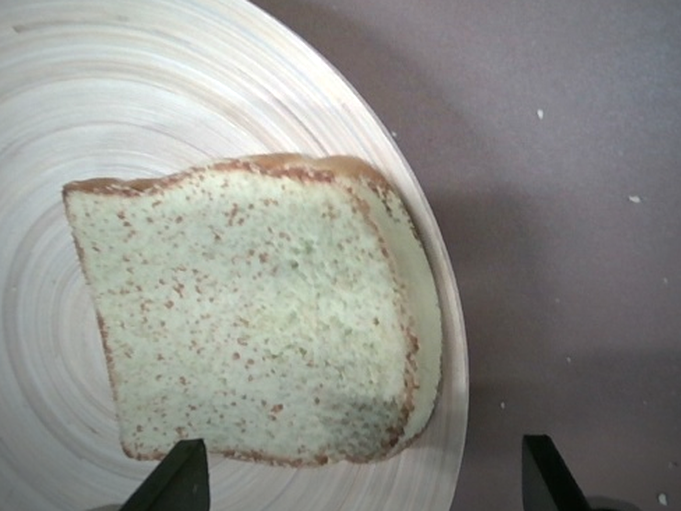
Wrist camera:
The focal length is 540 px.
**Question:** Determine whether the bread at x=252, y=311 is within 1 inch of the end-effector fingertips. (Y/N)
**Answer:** N

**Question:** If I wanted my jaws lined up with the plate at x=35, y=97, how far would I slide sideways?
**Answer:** left: 5.3 inches

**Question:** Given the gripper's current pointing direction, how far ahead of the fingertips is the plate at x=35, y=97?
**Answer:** about 2.6 inches

